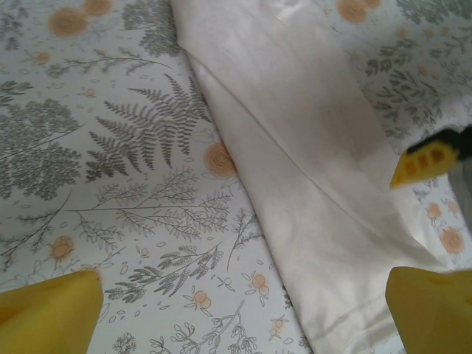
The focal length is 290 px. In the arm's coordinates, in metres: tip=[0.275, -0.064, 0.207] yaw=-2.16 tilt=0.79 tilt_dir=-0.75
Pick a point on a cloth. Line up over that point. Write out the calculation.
Cloth: pixel (315, 160)
Where the gripper would land: (212, 276)
Gap right in the picture ≈ 0.114 m
Gap up in the picture ≈ 0.123 m
Picture right, in the arm's axes = (cos(yaw), sin(yaw)) = (cos(-2.16), sin(-2.16)) = (-0.556, -0.831)
Picture up, in the arm's axes = (-sin(yaw), cos(yaw)) = (0.831, -0.556)
Move = gap right · picture right + gap up · picture up = 0.114 · (-0.556, -0.831) + 0.123 · (0.831, -0.556) = (0.039, -0.163) m
Goal = tip + move = (0.275, -0.064) + (0.039, -0.163) = (0.314, -0.227) m
Length of the move = √(0.039² + (-0.163)²) = 0.168 m
Lined up before moving (within 0.02 m)? 0.168 ≥ 0.02, so no
